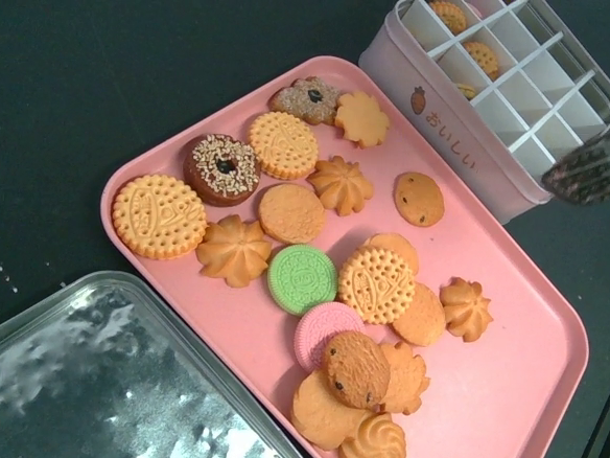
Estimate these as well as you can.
distance from camera to the loose cookie at pixel [352, 281]? Round it. Spell it out.
Answer:
twenty-seven centimetres
I'm wondering whether the loose cookie at pixel [352, 281] is less wide than 3 centimetres.
Answer:
no
If you stretched a string from the loose cookie at pixel [352, 281] straight to the silver lid at pixel [49, 397], how long would it be? Round it. Spell it out.
Answer:
sixteen centimetres
At what distance from the camera does the gridded tin at pixel [477, 157] appear? Round it. Spell it out.
Answer:
thirty-three centimetres
